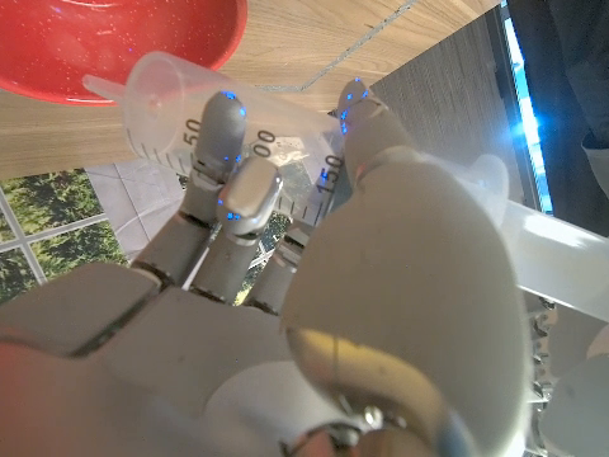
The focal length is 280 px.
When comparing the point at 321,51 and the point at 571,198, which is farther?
the point at 571,198

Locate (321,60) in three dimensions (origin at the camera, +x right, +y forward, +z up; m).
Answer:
(0.026, 0.439, 0.235)

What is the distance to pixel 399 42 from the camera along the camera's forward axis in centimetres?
48.7

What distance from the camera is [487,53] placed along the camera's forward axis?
1526mm

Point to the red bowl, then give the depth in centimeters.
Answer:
(84, 51), 21.6 centimeters

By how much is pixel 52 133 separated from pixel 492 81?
6.089ft

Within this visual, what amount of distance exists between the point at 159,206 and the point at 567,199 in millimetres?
1747

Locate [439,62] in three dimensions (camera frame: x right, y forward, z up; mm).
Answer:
(759, 1625, 857)

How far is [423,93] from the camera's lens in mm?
1677

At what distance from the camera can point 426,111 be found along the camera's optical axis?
1679 millimetres

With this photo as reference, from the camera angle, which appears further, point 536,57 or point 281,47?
point 536,57

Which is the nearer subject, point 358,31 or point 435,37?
point 358,31

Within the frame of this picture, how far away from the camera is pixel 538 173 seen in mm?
1474

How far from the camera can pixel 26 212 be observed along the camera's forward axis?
44.2cm

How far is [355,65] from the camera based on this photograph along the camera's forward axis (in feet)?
1.668

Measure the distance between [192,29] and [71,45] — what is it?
0.280ft

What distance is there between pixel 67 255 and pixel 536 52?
1.799 metres

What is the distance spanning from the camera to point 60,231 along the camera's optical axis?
0.465m
